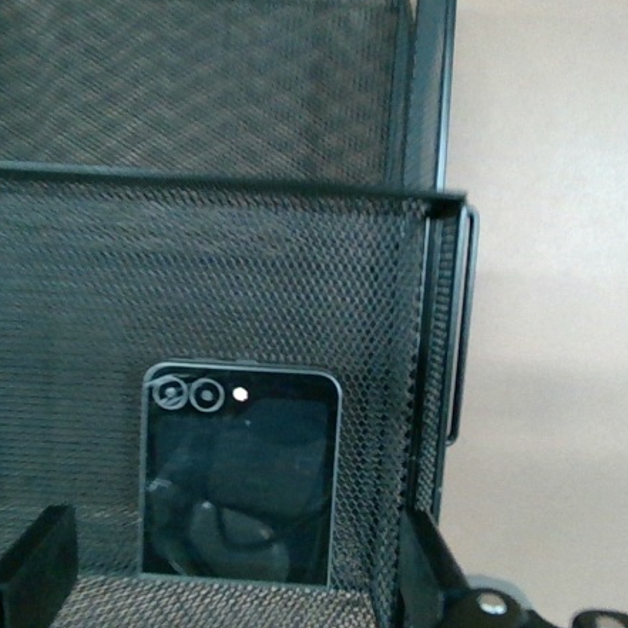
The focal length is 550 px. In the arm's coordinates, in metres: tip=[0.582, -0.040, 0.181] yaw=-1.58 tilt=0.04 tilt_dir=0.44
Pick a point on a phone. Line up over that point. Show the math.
Phone: at (239, 435)
Where the gripper would land: (251, 475)
Offset right in the image ≈ -0.004 m
Offset up in the image ≈ 0.015 m
Image right, in the arm's axes = (cos(yaw), sin(yaw)) = (cos(-1.58), sin(-1.58)) = (-0.009, -1.000)
Image up, in the arm's axes = (-sin(yaw), cos(yaw)) = (1.000, -0.009)
Move = offset right × image right + offset up × image up = -0.004 × (-0.009, -1.000) + 0.015 × (1.000, -0.009) = (0.015, 0.004) m
Target = tip + move = (0.582, -0.040) + (0.015, 0.004) = (0.597, -0.036) m
Length of the move = √(0.015² + 0.004²) = 0.016 m
Already lined up (within 0.02 m)? 0.016 < 0.02, so yes
